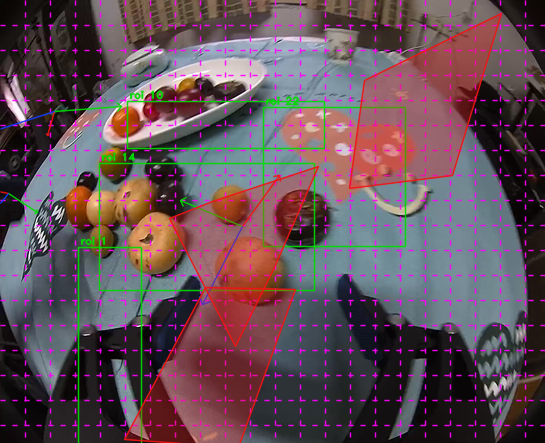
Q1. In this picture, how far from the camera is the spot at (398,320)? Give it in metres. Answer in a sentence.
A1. In camera coordinates, the spot at (398,320) has a depth of 0.067 m.

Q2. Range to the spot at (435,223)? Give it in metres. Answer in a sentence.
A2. The distance from the camera to the spot at (435,223) comes out to 0.144 m.

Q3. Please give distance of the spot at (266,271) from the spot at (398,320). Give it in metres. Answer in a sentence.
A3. Taking depth into account, the spot at (266,271) and the spot at (398,320) are 0.071 m apart.

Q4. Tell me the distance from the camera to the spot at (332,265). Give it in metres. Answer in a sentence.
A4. From the lens, the spot at (332,265) is about 0.139 m away.

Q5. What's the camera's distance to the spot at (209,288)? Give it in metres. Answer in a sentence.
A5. From the lens, the spot at (209,288) is about 0.135 m away.

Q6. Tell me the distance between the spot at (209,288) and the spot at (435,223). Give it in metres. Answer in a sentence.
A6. The vector from the spot at (209,288) to the spot at (435,223) has a length of 0.194 m.

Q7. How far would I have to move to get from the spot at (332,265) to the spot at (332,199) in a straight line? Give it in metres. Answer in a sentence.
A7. Measured point to point, the spot at (332,265) and the spot at (332,199) are 0.056 m apart.

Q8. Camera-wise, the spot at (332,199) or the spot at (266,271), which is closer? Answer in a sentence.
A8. Between the spot at (332,199) and the spot at (266,271), the one closer to the camera is the spot at (266,271).

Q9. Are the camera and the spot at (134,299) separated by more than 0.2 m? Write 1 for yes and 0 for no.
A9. 0

